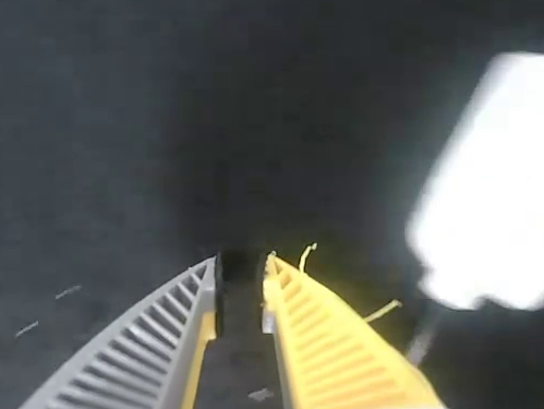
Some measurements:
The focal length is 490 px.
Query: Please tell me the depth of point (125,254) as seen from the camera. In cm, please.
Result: 12.6
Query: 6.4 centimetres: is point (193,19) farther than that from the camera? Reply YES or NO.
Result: YES
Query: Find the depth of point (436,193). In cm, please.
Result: 12.4
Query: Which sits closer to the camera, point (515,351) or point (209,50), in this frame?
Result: point (209,50)
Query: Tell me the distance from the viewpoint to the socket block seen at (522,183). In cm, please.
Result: 12.3
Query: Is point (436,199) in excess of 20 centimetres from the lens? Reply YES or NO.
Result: NO
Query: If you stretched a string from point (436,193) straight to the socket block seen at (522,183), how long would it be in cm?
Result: 2.1
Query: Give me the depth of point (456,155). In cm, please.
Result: 12.1
